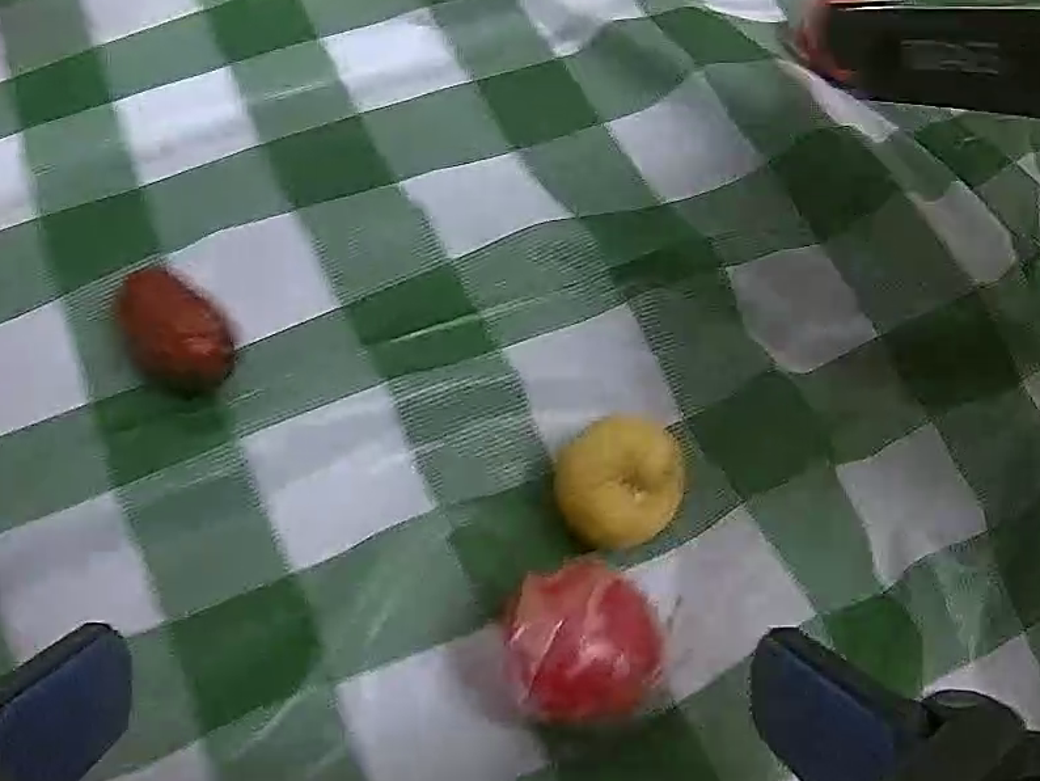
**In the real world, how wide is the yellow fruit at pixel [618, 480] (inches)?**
1.1 in

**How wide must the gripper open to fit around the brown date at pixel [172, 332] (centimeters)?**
2.3 cm

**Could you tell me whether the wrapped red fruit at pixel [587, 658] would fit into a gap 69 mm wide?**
yep

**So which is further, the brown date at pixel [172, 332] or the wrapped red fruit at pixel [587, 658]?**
the brown date

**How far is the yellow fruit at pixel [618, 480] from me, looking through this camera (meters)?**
0.193 m

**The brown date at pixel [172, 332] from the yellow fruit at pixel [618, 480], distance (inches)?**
3.9 in

